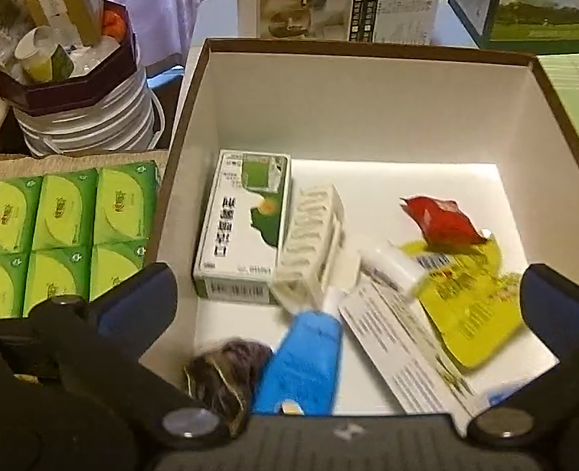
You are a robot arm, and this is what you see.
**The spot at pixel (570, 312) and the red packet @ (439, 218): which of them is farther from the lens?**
The red packet @ (439, 218) is further.

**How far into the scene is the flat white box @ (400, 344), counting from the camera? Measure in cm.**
Roughly 27.9 cm.

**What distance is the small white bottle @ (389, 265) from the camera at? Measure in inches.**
Depth: 13.3 in.

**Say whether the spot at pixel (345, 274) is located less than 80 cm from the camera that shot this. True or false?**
true

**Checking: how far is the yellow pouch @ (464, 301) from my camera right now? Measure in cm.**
32.5 cm from the camera.

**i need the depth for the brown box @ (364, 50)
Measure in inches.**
Looks like 13.4 in.

